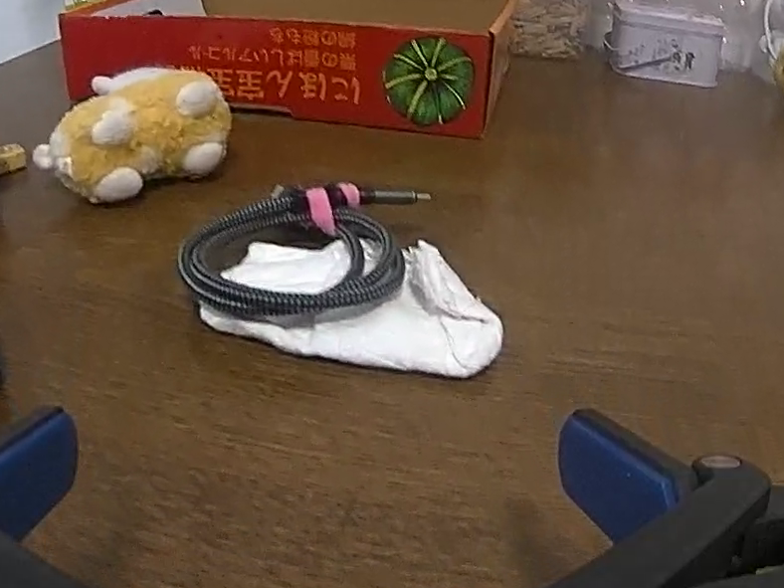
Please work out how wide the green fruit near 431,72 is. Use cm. Maybe 5.7 centimetres.
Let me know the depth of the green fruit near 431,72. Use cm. The depth is 45.8 centimetres.
